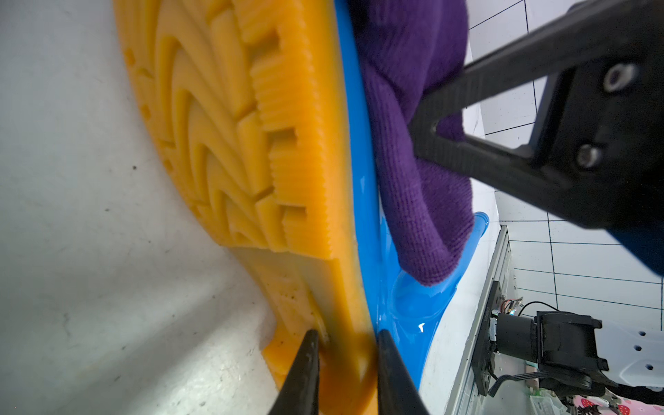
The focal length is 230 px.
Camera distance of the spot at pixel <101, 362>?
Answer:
Around 7.8 centimeters.
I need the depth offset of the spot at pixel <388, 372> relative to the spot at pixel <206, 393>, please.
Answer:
Estimated -3.0 centimeters.
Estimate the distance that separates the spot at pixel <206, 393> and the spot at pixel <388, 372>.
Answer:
Just about 8.3 centimeters.
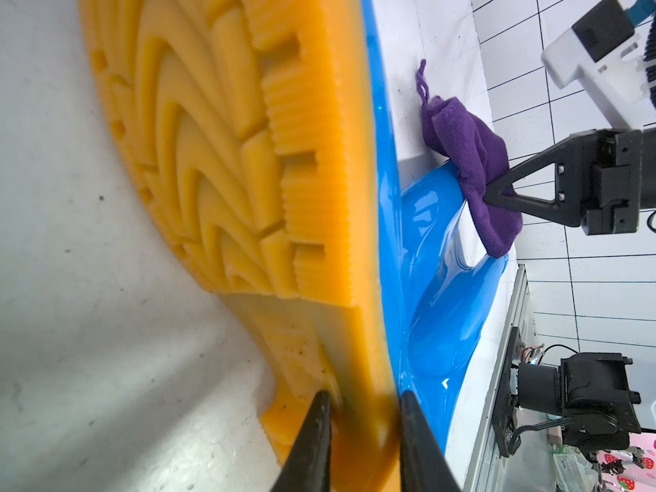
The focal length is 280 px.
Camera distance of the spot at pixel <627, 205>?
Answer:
Around 17.3 centimeters.
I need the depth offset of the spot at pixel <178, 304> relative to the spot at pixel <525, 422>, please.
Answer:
Estimated -29.7 centimeters.
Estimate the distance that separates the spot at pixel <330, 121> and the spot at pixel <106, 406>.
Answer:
Just about 9.9 centimeters.
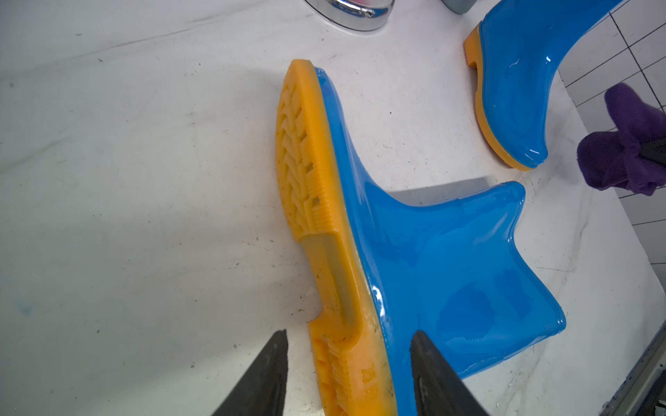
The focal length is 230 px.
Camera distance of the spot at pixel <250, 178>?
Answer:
Around 18.5 centimeters.
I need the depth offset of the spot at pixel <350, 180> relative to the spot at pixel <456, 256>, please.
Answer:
Estimated -9.2 centimeters.
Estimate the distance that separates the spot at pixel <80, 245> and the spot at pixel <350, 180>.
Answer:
Just about 16.2 centimeters.
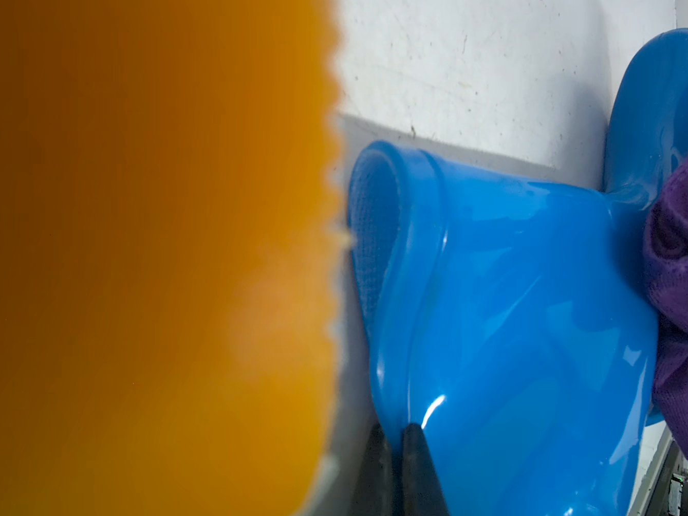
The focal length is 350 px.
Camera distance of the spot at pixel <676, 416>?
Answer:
Around 16.3 centimeters.
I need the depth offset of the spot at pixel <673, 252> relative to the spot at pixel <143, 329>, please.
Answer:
Estimated 7.1 centimeters.
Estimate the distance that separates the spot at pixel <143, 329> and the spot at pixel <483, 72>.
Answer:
Just about 13.3 centimeters.
